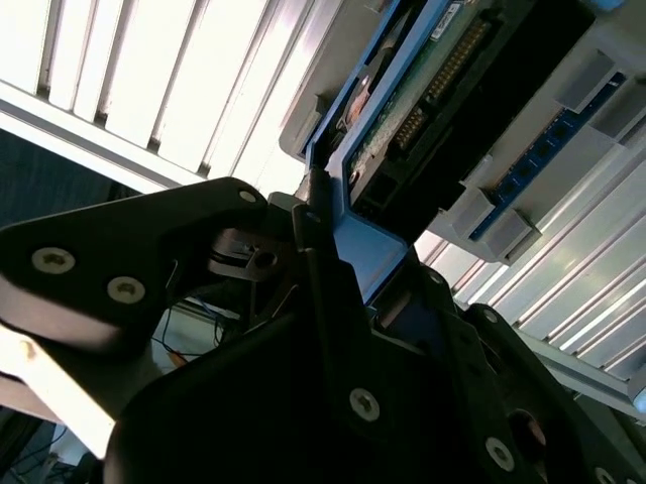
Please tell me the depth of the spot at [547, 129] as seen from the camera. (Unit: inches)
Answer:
Maybe 10.6 inches.
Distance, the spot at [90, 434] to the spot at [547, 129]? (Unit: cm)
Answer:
My estimate is 29.9 centimetres.
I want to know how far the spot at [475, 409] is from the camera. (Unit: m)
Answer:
Close to 0.076 metres.
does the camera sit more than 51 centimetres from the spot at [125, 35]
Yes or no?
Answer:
No
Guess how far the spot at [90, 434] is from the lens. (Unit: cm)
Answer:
The camera is 6.7 centimetres from the spot at [90, 434].
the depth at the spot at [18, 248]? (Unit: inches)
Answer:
It's about 2.8 inches away.
